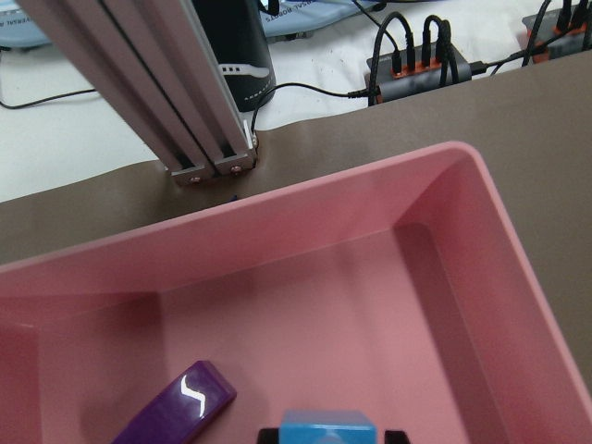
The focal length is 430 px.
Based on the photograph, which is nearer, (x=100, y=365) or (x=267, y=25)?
(x=100, y=365)

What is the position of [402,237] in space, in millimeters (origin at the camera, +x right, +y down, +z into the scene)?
(77, 12, 310)

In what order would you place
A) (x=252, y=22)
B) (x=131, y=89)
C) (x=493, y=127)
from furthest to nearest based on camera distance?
(x=252, y=22) > (x=493, y=127) > (x=131, y=89)

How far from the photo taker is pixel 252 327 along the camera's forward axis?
0.303 m

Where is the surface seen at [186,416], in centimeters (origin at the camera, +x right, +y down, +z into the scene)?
(-6.8, 12.0, 26.1)

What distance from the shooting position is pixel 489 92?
0.341 meters

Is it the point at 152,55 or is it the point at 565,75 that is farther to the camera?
the point at 565,75

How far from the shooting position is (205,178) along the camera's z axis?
0.335 m

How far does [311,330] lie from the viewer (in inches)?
11.70

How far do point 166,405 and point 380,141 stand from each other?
0.241 metres

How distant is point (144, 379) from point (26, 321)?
0.313 ft

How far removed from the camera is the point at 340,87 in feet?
1.589

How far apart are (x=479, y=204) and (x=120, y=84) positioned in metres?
0.200

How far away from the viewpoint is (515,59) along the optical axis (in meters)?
0.455

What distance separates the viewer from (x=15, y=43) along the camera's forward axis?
20.99 inches

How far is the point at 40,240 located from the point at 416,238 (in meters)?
0.296

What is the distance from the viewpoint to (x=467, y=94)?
1.124ft

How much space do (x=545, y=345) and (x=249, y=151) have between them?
0.223 m

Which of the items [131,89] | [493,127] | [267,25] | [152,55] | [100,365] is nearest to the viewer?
[152,55]

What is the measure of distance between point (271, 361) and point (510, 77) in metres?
0.288

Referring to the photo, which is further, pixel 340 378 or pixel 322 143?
pixel 322 143

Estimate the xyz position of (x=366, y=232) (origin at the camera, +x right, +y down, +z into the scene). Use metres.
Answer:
(0.051, 0.009, 0.311)

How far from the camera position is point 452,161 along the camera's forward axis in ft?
0.758
